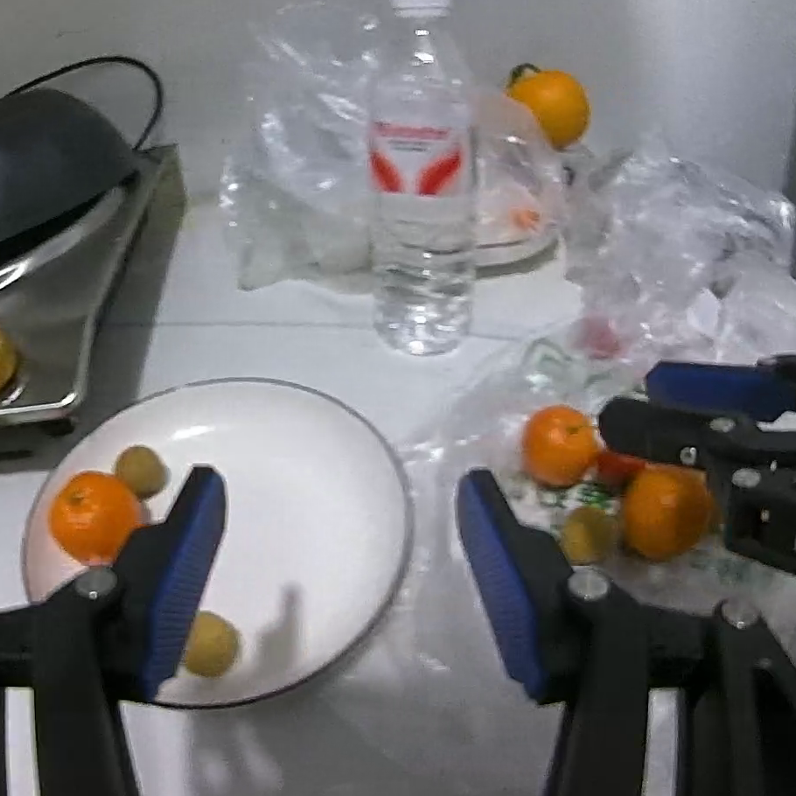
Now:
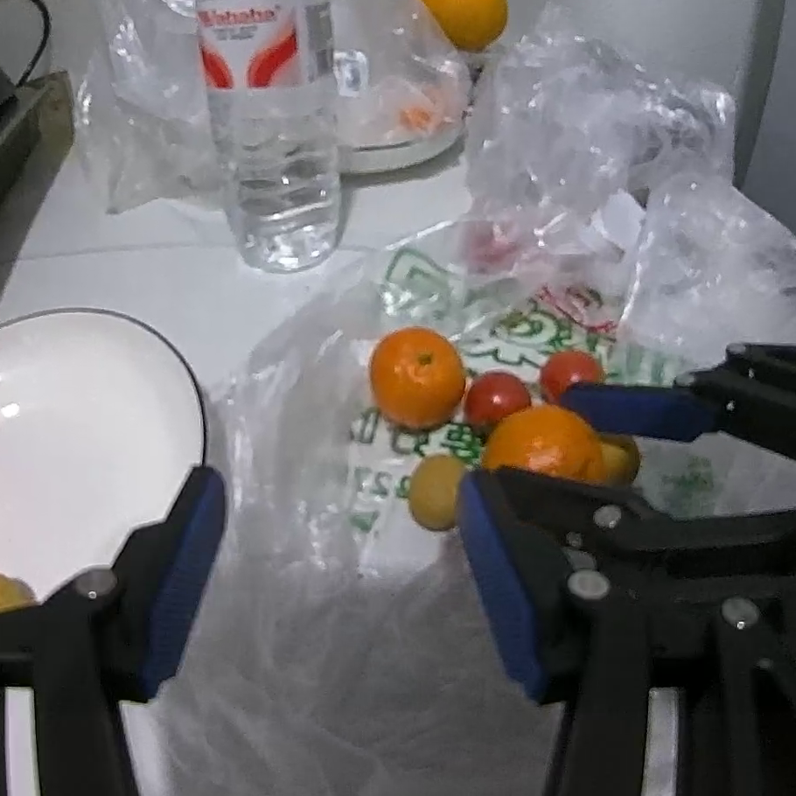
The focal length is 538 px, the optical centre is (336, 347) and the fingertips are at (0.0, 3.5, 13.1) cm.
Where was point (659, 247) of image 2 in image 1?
[734, 335]
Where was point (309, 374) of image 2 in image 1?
[462, 444]
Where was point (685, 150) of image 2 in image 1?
[755, 252]
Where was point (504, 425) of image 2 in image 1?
[636, 479]
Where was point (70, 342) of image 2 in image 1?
[255, 410]
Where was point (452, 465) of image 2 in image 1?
[593, 515]
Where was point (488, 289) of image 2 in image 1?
[607, 373]
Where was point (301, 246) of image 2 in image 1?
[433, 332]
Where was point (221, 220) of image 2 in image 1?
[367, 305]
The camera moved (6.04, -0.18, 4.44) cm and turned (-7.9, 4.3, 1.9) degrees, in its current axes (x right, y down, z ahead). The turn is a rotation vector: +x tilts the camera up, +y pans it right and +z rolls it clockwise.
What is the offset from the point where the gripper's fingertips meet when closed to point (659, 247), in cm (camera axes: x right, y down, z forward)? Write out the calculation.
In image 1: (734, 335)
Lens distortion: too large to triangulate
Depth by eye ≈ 23.2 cm
Right of the camera ≈ 16.2 cm
Down from the camera ≈ -5.1 cm
From the fingertips = (right, down, depth) − fingertips = (16.2, -5.1, 23.2) − (0.0, 3.5, 13.1) = (16.2, -8.6, 10.1) cm
Would the fingertips close on that exact spot? no
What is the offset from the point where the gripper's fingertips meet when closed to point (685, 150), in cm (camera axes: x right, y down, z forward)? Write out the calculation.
In image 1: (755, 252)
Lens distortion: too large to triangulate
Depth by eye ≈ 21.8 cm
Right of the camera ≈ 17.8 cm
Down from the camera ≈ -10.1 cm
From the fingertips = (right, down, depth) − fingertips = (17.8, -10.1, 21.8) − (0.0, 3.5, 13.1) = (17.8, -13.6, 8.7) cm
Would the fingertips close on that exact spot? no
